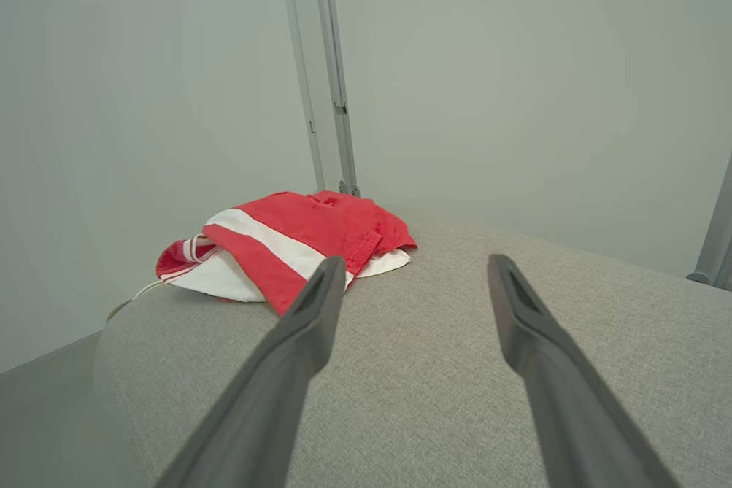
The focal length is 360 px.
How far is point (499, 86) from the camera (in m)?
0.779
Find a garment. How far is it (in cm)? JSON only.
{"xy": [249, 261], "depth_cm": 38.8}
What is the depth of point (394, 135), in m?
1.046
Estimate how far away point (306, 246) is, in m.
0.424
